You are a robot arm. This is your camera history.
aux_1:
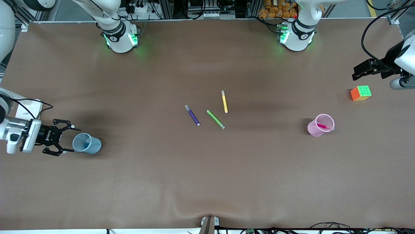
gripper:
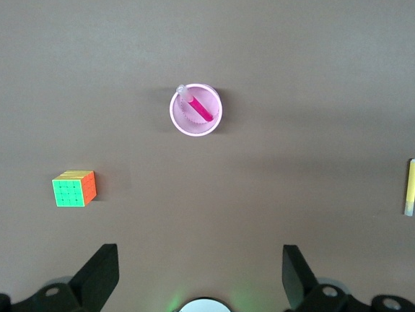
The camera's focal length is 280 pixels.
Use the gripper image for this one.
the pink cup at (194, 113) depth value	57.0 cm
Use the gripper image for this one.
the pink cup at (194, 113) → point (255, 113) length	12.3 cm
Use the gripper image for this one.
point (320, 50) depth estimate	52.8 cm
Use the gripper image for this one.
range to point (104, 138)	60.0 cm
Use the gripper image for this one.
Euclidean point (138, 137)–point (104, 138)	7.4 cm
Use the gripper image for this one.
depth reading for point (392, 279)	66.0 cm
